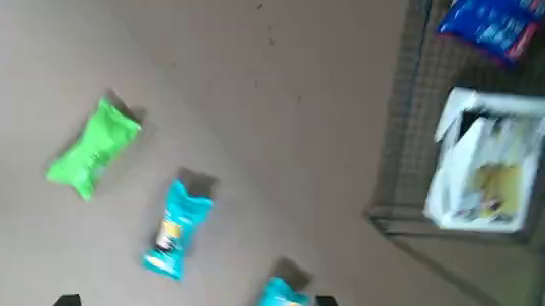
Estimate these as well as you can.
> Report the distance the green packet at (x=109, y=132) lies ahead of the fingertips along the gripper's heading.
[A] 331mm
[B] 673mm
A
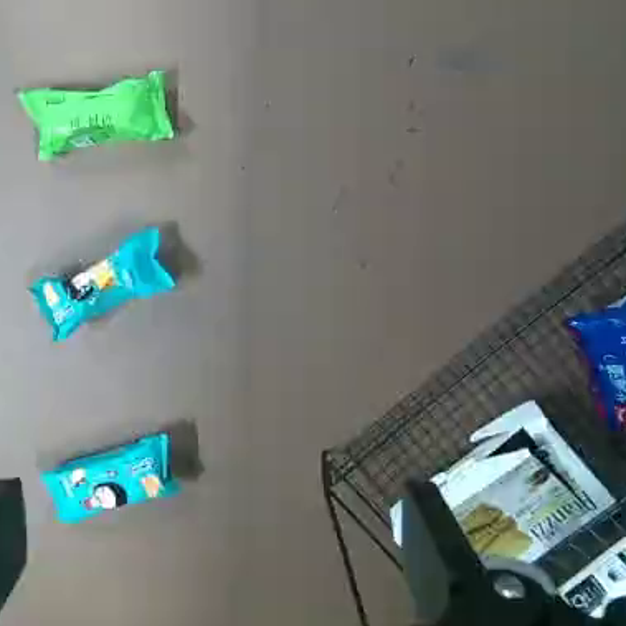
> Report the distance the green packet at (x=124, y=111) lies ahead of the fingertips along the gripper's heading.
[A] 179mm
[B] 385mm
B
